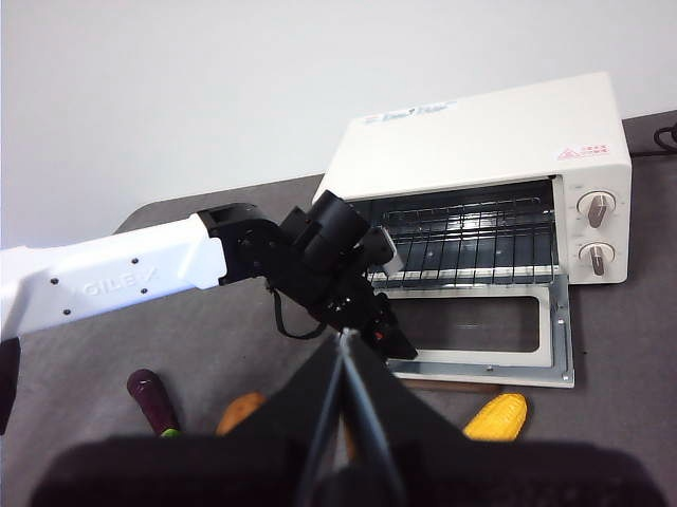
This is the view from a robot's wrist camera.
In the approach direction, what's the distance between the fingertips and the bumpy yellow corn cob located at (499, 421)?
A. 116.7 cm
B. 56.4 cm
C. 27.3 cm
C.
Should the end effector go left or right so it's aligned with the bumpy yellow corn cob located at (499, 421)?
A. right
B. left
A.
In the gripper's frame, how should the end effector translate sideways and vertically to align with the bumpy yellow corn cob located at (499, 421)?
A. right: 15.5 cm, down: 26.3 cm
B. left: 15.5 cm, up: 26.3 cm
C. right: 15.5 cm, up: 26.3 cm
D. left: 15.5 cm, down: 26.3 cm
A.
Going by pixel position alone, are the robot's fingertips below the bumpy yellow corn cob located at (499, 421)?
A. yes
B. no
B.
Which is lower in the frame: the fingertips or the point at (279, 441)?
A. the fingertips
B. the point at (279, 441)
B.
